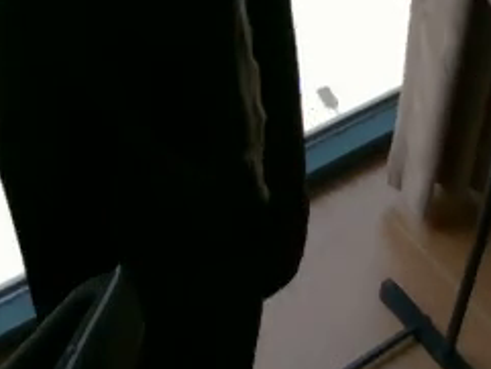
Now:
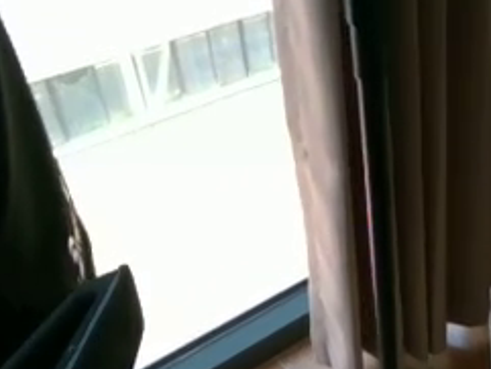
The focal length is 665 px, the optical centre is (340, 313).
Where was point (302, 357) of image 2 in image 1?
[373, 175]
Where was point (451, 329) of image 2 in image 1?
out of view
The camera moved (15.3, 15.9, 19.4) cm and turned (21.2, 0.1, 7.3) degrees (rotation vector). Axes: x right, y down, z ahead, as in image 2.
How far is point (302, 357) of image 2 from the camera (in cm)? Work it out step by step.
Match in image 1: (373, 175)
Lens distortion: small
Corrected for the turn = (373, 175) rotated by (-21.2, -0.1, -7.3) degrees = (370, 420)
Shift in x = 370 − 302 = 68 px
Pixels from centre = 370 − 340 = 30 px
Depth = (focal length × move right − pixels from centre × move ahead) ÷ shift = (665 × 15.3 − 30 × 19.4) ÷ 68 = (10174.5 − 582) ÷ 68 = 9592.5 ÷ 68 = 141.1 cm
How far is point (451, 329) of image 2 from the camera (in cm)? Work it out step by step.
Match in image 1: out of view, so can't triangulate
Depth by eye ≈ 142.5 cm
